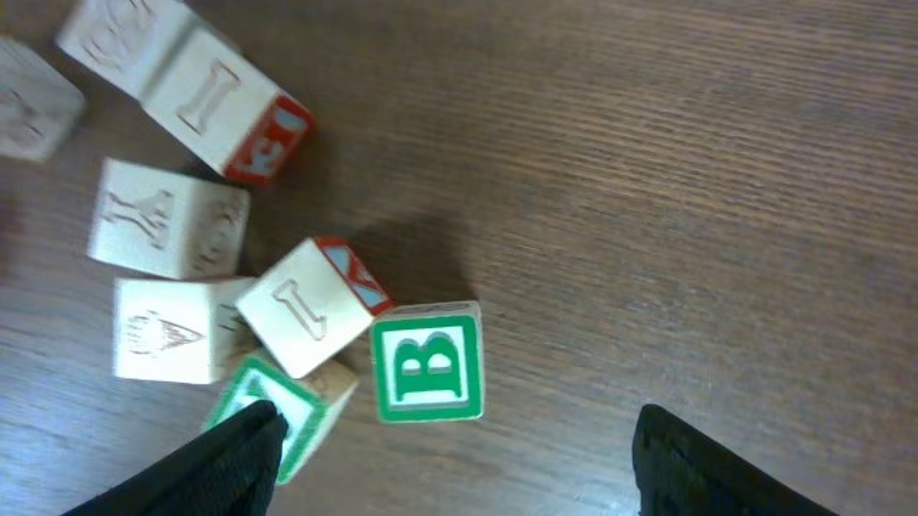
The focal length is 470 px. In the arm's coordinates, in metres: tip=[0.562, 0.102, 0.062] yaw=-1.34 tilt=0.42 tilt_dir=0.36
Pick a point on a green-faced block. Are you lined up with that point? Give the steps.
Green-faced block: pixel (425, 336)
Where the gripper would land: (462, 380)
Error right in the image ~ -0.010 m
Error up in the image ~ 0.013 m
Image right, in the arm's axes = (cos(yaw), sin(yaw)) = (cos(-1.34), sin(-1.34)) = (0.229, -0.973)
Image up, in the arm's axes = (-sin(yaw), cos(yaw)) = (0.973, 0.229)
Move = error right * image right + error up * image up = -0.010 * (0.229, -0.973) + 0.013 * (0.973, 0.229) = (0.010, 0.013) m
Target = tip + move = (0.562, 0.102) + (0.010, 0.013) = (0.572, 0.115) m
Length of the move = sqrt(0.010**2 + 0.013**2) = 0.016 m
Lined up (within 0.02 m)? 0.016 < 0.02, so yes
